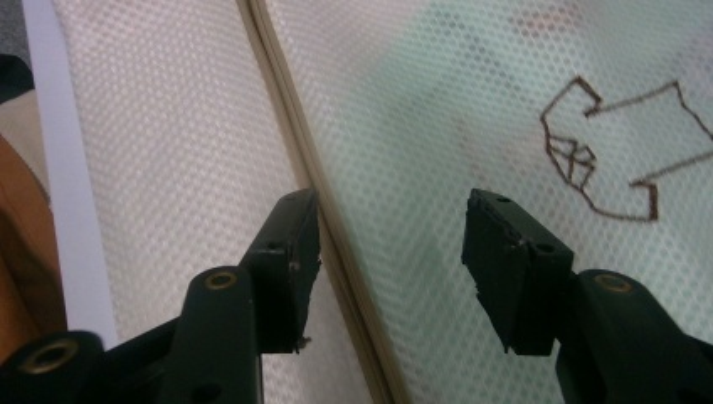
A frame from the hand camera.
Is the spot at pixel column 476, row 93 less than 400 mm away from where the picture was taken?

yes

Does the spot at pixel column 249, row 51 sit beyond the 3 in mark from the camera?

yes

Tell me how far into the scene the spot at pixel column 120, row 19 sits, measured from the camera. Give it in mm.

~162 mm

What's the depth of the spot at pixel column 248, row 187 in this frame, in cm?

~14.5 cm

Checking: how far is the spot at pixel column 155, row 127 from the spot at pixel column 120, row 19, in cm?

~5.7 cm

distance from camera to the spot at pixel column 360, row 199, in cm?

~14.4 cm

